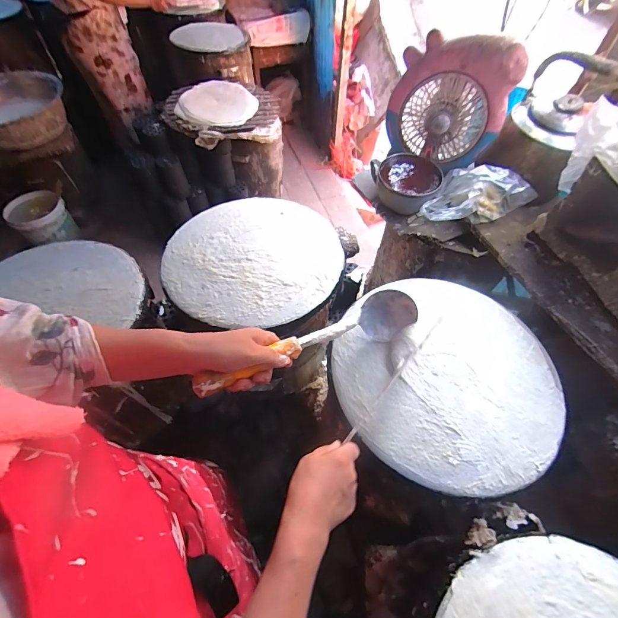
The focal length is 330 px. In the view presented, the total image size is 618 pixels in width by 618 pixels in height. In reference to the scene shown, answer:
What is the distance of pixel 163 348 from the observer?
1.162 feet

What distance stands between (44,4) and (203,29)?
734mm

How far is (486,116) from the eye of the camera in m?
0.727

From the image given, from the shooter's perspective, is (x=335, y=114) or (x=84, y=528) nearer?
(x=84, y=528)

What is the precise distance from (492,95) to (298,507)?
33.03 inches

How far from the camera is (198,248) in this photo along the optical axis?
2.356 feet

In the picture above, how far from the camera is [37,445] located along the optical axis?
222mm

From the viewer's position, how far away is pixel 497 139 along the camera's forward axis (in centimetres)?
77.5

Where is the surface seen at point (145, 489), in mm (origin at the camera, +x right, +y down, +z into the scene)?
(-145, 160, 292)

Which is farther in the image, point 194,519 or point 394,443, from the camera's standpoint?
point 394,443

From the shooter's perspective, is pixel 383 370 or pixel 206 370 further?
pixel 383 370

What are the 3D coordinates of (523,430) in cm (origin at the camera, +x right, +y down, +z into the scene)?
(32.7, 18.6, 50.4)

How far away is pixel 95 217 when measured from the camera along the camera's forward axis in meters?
1.866

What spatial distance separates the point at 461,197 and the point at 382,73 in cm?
202.5

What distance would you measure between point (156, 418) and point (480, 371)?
2.479 feet

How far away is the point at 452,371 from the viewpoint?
0.547m

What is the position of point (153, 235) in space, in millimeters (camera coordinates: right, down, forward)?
(-868, -412, 1843)

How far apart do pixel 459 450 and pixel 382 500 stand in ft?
1.232

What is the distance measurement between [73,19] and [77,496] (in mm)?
2095

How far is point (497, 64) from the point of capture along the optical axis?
0.654 meters

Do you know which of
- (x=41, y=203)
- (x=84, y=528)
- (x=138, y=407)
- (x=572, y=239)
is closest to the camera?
(x=84, y=528)

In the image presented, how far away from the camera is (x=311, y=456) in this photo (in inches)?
16.50

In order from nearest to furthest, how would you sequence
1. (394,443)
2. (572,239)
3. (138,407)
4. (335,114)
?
(394,443)
(572,239)
(138,407)
(335,114)
